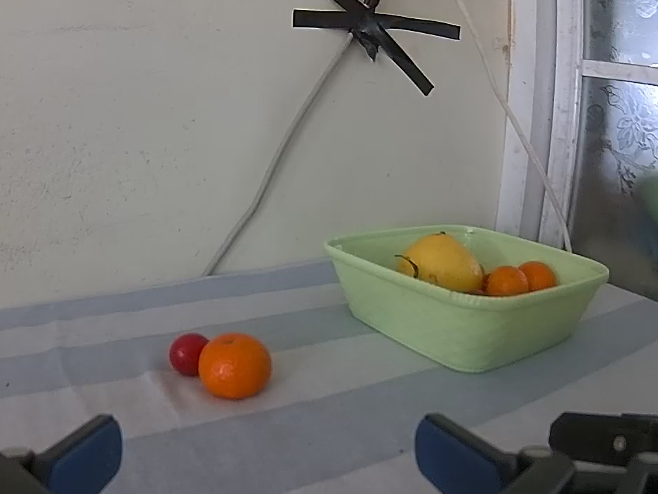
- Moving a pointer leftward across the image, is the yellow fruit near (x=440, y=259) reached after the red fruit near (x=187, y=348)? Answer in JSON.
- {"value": "no"}
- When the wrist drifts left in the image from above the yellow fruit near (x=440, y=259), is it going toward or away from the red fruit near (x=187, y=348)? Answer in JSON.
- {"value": "toward"}
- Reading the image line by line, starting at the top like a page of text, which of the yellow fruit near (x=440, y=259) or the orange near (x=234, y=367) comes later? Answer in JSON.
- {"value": "the orange"}
